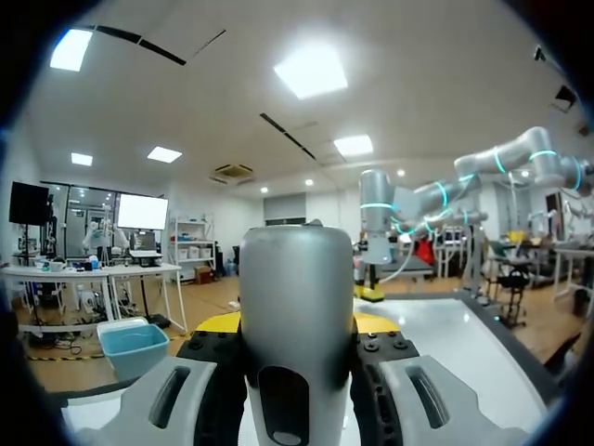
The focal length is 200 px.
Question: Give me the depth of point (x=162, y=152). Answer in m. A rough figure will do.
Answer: Approximately 2.75 meters

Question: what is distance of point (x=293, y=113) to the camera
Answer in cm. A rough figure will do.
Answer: Approximately 229 centimeters

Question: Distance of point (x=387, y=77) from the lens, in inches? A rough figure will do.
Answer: Approximately 58 inches

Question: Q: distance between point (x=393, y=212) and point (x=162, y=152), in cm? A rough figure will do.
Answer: Approximately 384 centimeters

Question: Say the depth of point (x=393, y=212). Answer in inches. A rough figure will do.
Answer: Approximately 22 inches

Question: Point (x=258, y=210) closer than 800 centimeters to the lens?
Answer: Yes

